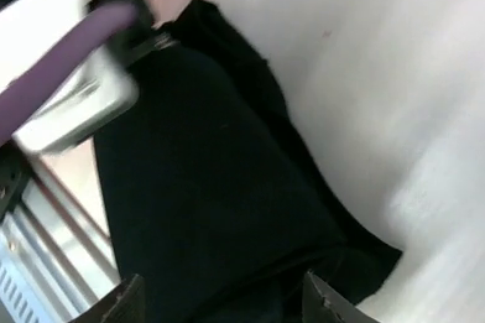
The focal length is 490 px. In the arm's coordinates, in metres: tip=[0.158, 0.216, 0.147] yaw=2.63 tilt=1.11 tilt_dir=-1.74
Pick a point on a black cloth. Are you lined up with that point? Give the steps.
Black cloth: pixel (223, 212)
Where the gripper would land if lowered straight down: (364, 287)
Error right in the image ≈ -0.035 m
Error up in the image ≈ 0.033 m
Image right, in the arm's axes = (cos(yaw), sin(yaw)) = (cos(2.63), sin(2.63)) = (-0.872, 0.490)
Image up, in the arm's axes = (-sin(yaw), cos(yaw)) = (-0.490, -0.872)
Move = error right × image right + error up × image up = -0.035 × (-0.872, 0.490) + 0.033 × (-0.490, -0.872) = (0.014, -0.046) m
New position = tip + move = (0.158, 0.216) + (0.014, -0.046) = (0.172, 0.170) m
Distance to move = √(0.014² + (-0.046)²) = 0.048 m
Lined up (within 0.02 m)? 0.048 ≥ 0.02, so no
